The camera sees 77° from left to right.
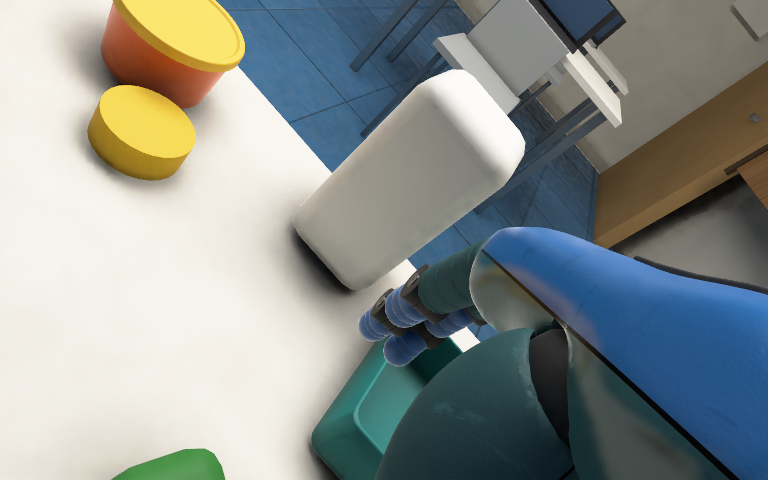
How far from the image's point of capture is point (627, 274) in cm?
8.4

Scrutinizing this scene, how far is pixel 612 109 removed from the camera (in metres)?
1.92

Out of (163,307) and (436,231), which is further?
(436,231)

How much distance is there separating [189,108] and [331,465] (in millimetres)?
303

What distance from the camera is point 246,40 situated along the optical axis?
1791 mm

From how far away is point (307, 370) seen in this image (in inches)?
13.57

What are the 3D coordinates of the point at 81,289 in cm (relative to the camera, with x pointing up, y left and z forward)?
(-2.8, 16.9, 27.2)

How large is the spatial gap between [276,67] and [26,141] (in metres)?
1.65

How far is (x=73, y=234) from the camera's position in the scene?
0.939 feet

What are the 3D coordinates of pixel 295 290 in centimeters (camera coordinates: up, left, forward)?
(-3.9, 6.9, 37.8)

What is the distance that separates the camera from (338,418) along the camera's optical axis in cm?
29.9

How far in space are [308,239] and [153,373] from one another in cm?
16.1

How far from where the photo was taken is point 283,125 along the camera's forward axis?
487 millimetres

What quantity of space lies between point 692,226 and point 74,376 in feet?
11.43

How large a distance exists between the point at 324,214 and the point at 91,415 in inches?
7.92

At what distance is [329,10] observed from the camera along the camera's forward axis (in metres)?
2.46

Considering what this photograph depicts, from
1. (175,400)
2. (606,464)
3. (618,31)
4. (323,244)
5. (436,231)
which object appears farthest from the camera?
(618,31)

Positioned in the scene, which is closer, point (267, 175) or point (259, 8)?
point (267, 175)

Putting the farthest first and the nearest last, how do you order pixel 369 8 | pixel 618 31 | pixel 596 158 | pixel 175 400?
pixel 596 158 > pixel 618 31 > pixel 369 8 > pixel 175 400

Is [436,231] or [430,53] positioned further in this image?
[430,53]

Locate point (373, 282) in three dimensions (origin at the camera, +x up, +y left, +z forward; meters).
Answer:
(-0.035, 0.009, 0.403)

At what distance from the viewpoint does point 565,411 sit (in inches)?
3.01

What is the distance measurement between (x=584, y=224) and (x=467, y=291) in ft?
11.66
